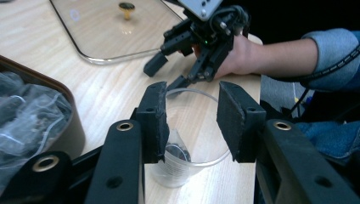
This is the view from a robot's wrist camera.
- pixel [66, 146] distance to camera: 158 millimeters
- distance from camera to pixel [308, 153]: 59 millimeters
- closer: pixel [66, 21] or pixel [68, 54]: pixel [68, 54]
- camera range to pixel [151, 127]: 80 millimeters
- farther from camera (pixel [39, 99] vs pixel [156, 190]): pixel [156, 190]
- range pixel [39, 99] to pixel [66, 146]: 50 millimeters
- direct distance pixel [66, 21]–pixel [156, 190]: 341 millimeters
